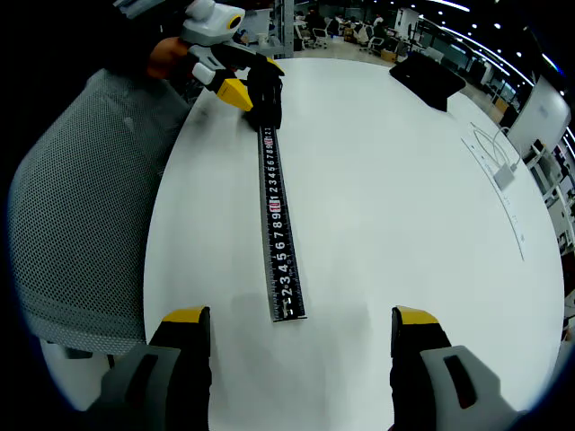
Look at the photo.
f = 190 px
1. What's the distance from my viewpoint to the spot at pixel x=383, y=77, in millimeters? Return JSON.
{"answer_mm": 396}
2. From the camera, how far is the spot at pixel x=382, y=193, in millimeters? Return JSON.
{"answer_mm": 198}
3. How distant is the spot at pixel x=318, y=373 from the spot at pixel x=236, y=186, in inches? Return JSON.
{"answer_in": 8.0}
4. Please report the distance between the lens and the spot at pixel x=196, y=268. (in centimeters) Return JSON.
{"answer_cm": 16.0}
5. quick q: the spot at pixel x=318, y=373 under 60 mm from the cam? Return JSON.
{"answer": false}
